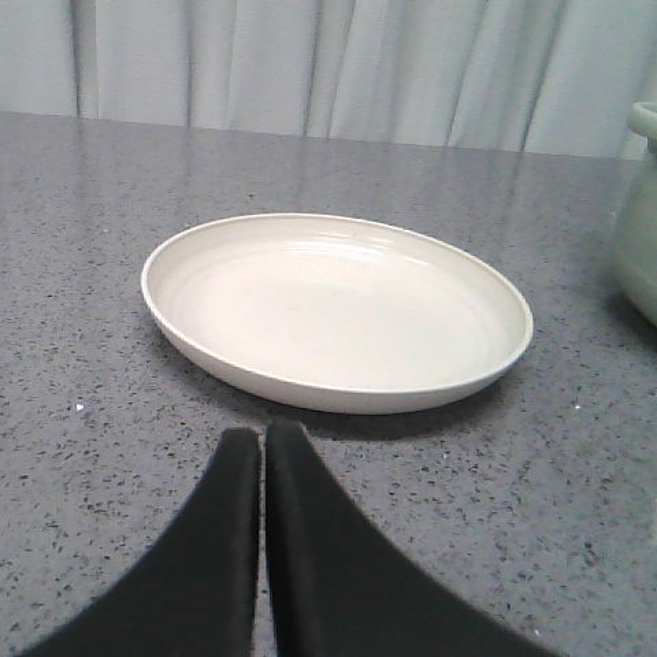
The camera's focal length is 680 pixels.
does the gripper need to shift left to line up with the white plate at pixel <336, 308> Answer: No.
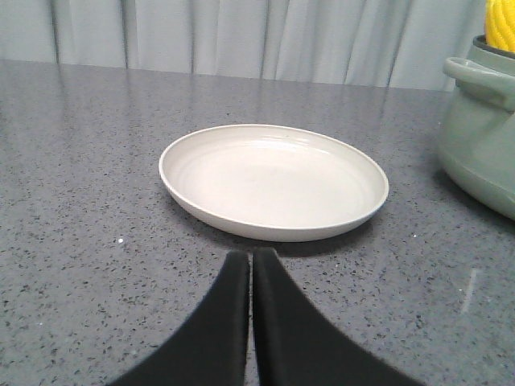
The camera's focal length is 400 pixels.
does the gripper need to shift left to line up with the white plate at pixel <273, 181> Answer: No.
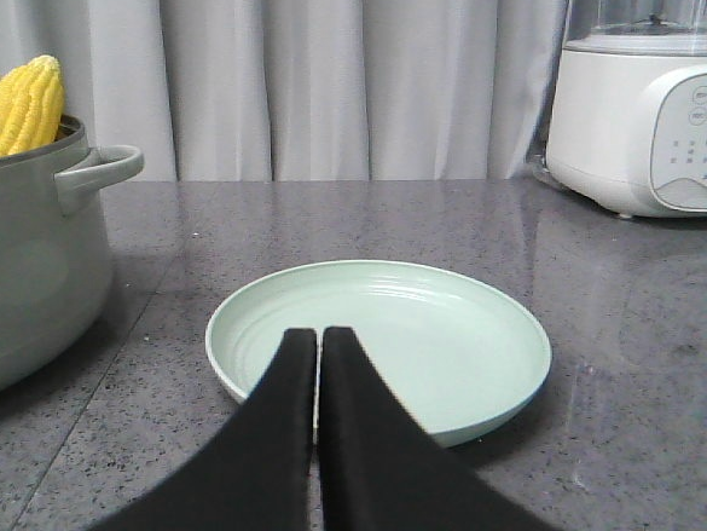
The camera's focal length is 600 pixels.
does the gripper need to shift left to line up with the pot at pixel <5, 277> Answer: Yes.
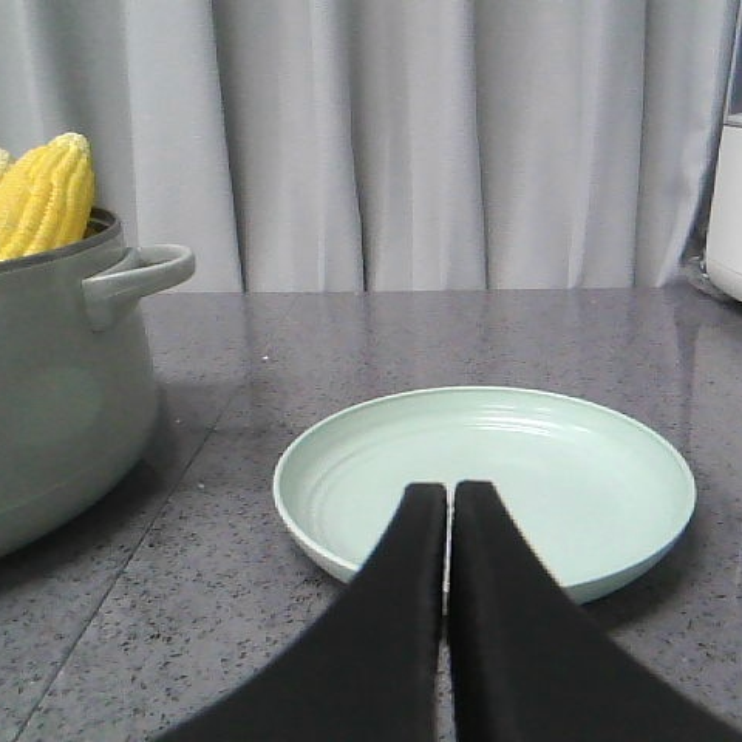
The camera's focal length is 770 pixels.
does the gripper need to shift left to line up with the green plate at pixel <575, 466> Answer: No.
